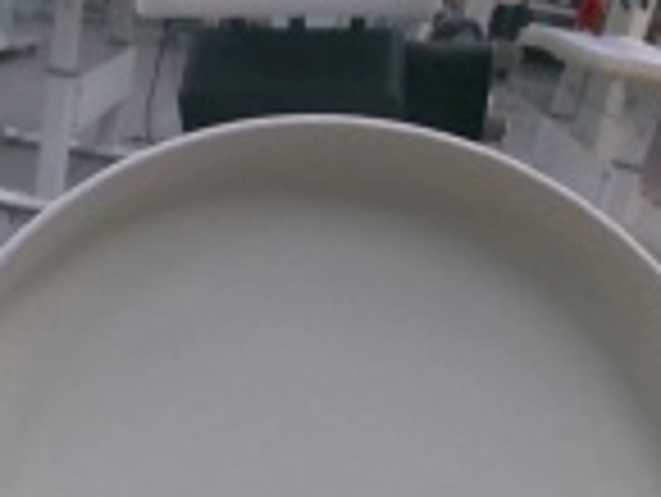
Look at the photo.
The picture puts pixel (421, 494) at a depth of 80mm.
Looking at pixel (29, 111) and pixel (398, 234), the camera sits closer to pixel (398, 234).
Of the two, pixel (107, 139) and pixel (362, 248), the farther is pixel (107, 139).
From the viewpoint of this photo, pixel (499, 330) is 85mm away.
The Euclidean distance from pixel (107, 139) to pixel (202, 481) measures 3333mm.
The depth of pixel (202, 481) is 78mm.
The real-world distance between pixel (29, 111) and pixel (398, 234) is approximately 3818mm.
